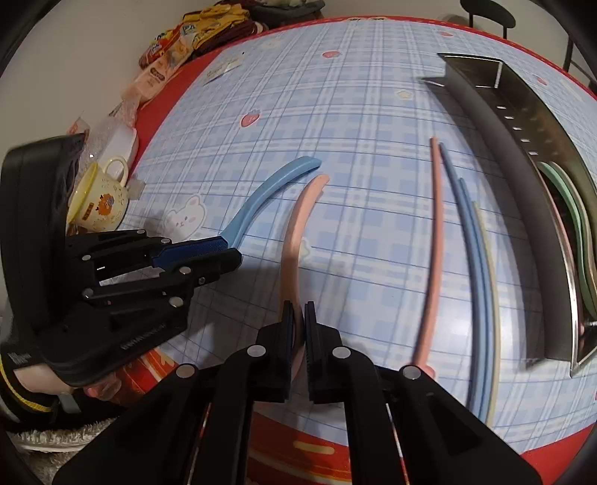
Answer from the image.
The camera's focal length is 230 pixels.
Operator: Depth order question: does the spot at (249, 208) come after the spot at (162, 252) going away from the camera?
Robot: Yes.
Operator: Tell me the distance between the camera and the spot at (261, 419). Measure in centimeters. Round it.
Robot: Somewhere near 13 centimetres.
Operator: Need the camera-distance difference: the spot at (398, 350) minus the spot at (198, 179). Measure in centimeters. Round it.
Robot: Something like -11 centimetres.
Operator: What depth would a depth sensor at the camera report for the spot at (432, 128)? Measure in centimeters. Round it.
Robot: Around 15 centimetres.
